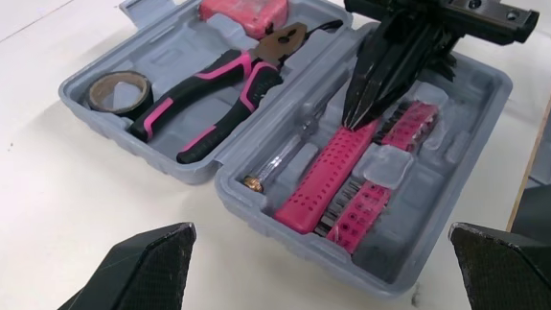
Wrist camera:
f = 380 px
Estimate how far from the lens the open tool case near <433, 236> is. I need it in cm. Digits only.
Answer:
20.0
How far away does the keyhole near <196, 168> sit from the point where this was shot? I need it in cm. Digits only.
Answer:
Not in frame.
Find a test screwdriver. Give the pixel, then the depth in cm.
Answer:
<284, 155>, 23.2cm
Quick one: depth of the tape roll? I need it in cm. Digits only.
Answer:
25.8
